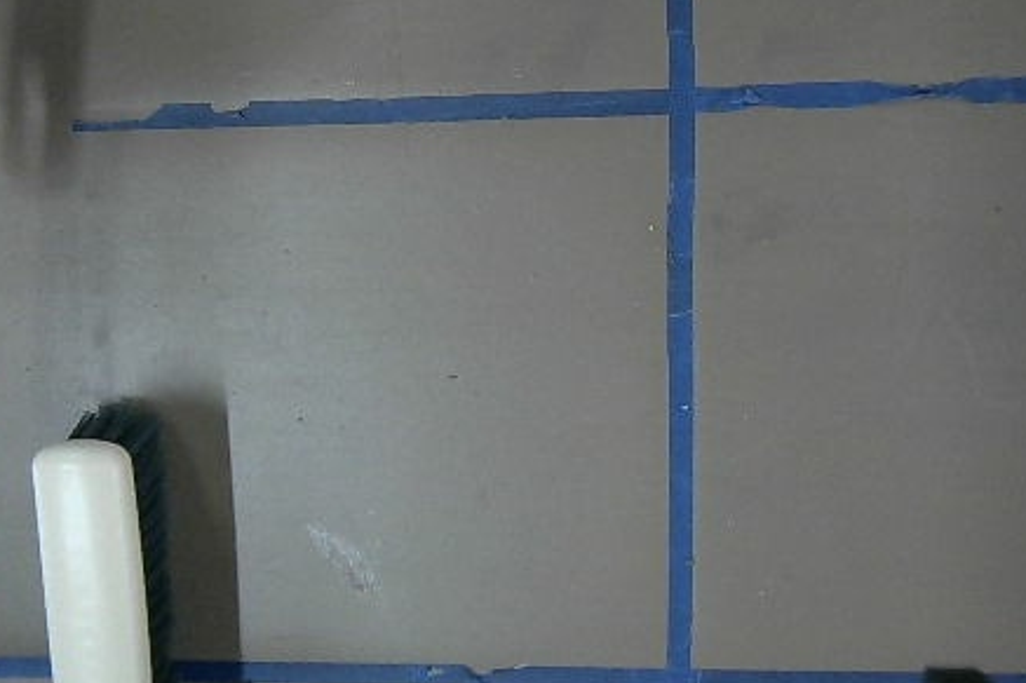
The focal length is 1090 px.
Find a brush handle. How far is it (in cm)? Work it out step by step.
Location: (85, 484)
Endpoints: (50, 634), (146, 624)
Span in pixels = √((146 − 50)² + (634 − 624)²) = 97 px
Actual span ≈ 3.6 cm
Distance from the camera = focal length × actual span / span in pixels = 1090 × 3.6 / 97 = 40.5 cm
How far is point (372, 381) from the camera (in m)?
0.456
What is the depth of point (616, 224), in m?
0.439
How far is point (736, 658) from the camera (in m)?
0.457
